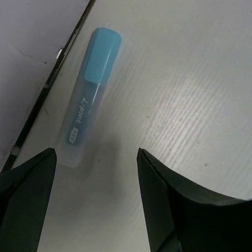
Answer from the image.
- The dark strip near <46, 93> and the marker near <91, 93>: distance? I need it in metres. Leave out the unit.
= 0.041
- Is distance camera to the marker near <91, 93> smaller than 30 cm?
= yes
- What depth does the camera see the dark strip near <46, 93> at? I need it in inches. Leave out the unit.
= 7.3
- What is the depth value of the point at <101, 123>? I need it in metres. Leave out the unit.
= 0.192
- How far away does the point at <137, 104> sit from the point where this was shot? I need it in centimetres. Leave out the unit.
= 19.2
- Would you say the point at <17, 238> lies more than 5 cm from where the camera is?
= yes
